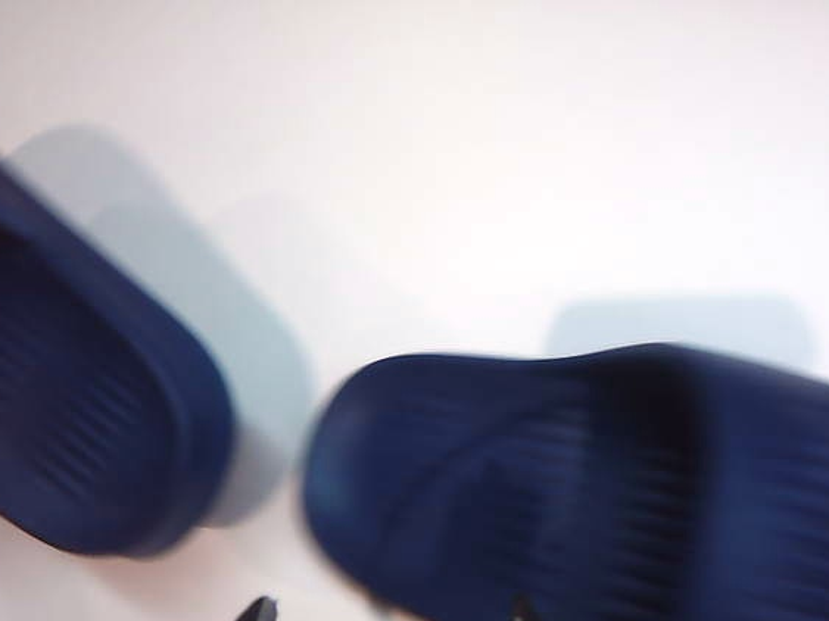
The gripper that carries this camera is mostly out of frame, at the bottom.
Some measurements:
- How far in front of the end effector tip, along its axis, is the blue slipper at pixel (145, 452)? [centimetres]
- 14.9 cm
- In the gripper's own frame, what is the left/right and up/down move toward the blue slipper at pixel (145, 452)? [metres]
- 0.122 m to the left / 0.098 m down
